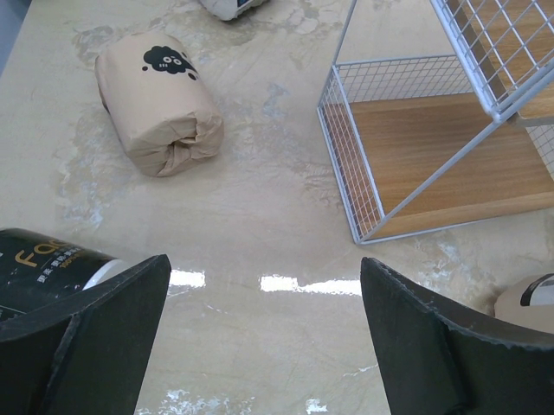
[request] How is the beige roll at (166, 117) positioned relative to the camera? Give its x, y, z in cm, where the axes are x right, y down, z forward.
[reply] (-11.0, -8.8, 31.8)
